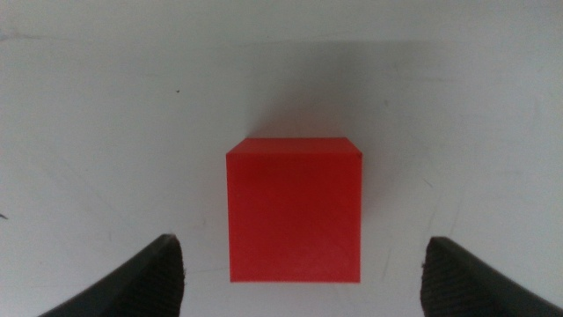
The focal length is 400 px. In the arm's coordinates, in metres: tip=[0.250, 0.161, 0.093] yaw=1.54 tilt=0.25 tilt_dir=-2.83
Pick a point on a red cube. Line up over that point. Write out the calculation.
Red cube: at (295, 210)
Going straight down, the gripper lands at: (306, 232)
Offset right in the image ≈ -0.004 m
Offset up in the image ≈ 0.009 m
Image right, in the arm's axes = (cos(yaw), sin(yaw)) = (cos(1.54), sin(1.54)) = (0.031, 1.000)
Image up, in the arm's axes = (-sin(yaw), cos(yaw)) = (-1.000, 0.031)
Move = offset right × image right + offset up × image up = -0.004 × (0.031, 1.000) + 0.009 × (-1.000, 0.031) = (-0.009, -0.004) m
Target = tip + move = (0.250, 0.161) + (-0.009, -0.004) = (0.241, 0.157) m
Length of the move = √((-0.009)² + (-0.004)²) = 0.010 m
Lined up before moving (within 0.02 m)? 0.010 < 0.02, so yes
